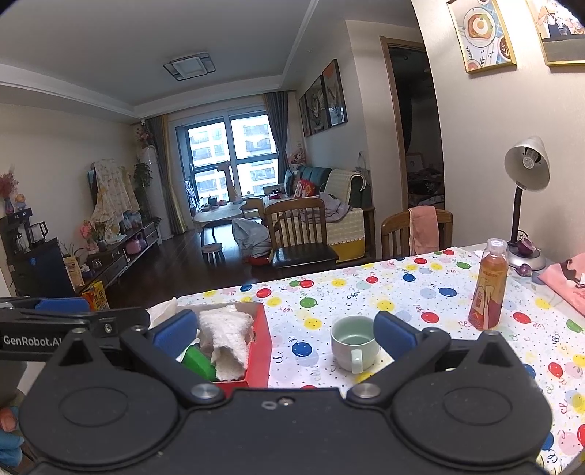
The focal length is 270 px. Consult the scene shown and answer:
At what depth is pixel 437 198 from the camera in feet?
10.328

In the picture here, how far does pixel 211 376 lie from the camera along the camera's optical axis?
33.9 cm

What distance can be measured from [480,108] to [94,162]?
4003 mm

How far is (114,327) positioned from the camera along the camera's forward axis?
0.137 meters

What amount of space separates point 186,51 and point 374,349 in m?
3.347

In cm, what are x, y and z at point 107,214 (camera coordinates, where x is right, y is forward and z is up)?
(-230.6, 295.3, 45.9)

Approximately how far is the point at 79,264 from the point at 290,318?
2.857 m

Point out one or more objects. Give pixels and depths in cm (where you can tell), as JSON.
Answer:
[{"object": "red cardboard box", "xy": [260, 344]}, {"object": "orange drink bottle", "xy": [490, 285], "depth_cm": 40.7}, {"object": "white knitted cloth", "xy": [229, 338], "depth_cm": 36.0}, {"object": "green sponge", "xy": [199, 362], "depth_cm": 36.0}, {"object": "pale green mug", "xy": [353, 342]}]

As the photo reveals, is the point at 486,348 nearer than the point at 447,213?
Yes

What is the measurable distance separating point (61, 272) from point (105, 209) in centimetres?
146.2

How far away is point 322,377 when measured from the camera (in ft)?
1.419

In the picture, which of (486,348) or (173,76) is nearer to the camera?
(486,348)

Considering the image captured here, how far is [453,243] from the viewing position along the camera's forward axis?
49.29 inches

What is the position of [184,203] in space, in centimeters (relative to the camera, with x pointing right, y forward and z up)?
(-192.6, 485.1, 87.8)

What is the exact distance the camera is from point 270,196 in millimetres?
4359

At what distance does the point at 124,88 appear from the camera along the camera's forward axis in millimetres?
2790

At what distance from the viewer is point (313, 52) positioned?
2548 mm

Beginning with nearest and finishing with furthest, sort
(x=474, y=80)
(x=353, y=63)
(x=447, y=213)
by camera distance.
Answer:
(x=474, y=80) < (x=447, y=213) < (x=353, y=63)
